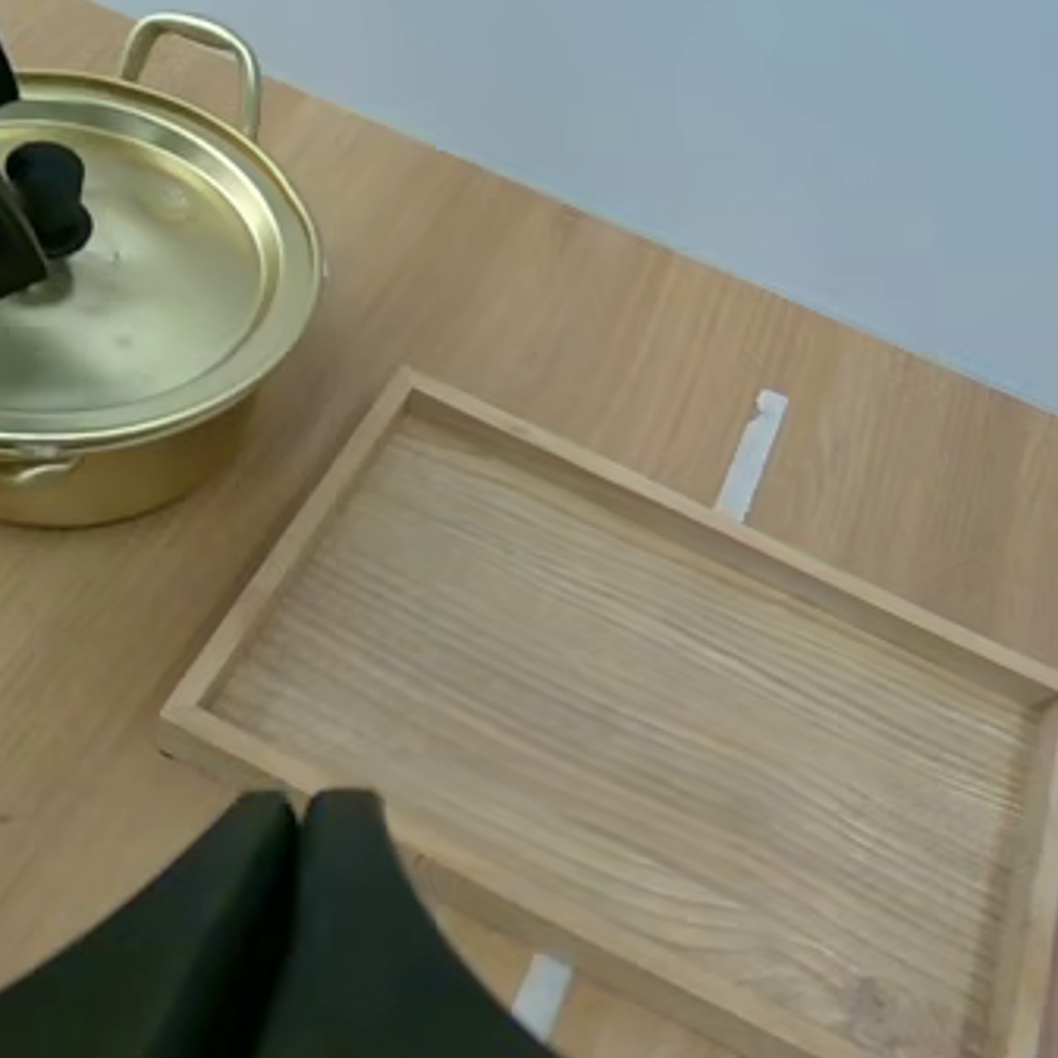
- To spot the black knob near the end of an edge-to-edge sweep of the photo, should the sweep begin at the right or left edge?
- Right.
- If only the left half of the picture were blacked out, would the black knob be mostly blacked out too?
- Yes.
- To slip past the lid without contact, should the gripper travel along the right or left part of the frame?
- Right.
